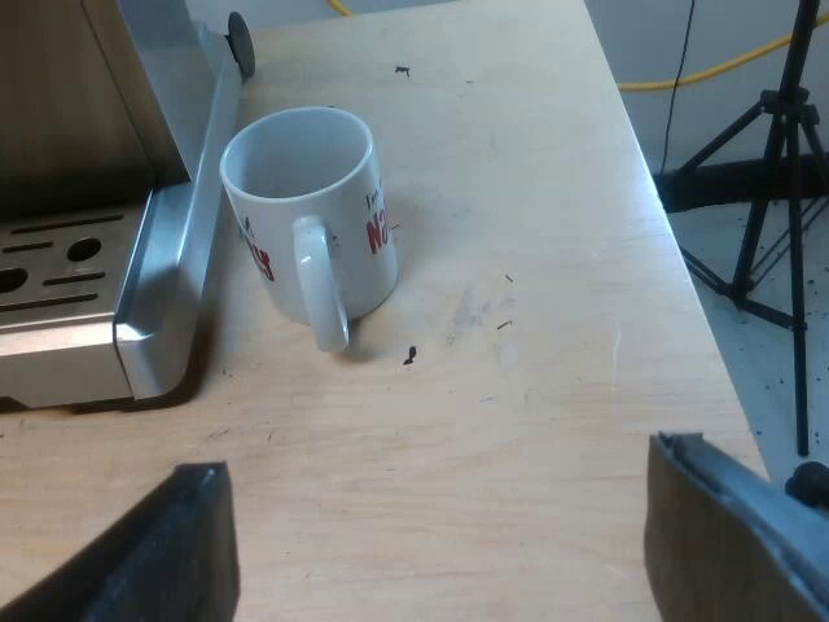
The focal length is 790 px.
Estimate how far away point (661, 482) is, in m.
0.11
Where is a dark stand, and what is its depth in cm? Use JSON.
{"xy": [786, 106], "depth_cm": 108.1}
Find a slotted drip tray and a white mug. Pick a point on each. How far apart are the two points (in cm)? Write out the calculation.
Slotted drip tray: pixel (65, 262), depth ~ 43.3 cm
White mug: pixel (301, 171), depth ~ 45.8 cm
Difference across the image ~ 13.5 cm
Depth difference = 45.8 - 43.3 = 2.5 cm
Total distance = sqrt(difference across the image**2 + depth difference**2) = sqrt(13.5**2 + 2.5**2) = 13.7 cm
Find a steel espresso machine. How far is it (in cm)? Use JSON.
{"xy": [119, 91], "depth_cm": 43.9}
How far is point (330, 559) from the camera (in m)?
0.36
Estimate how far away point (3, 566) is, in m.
0.38
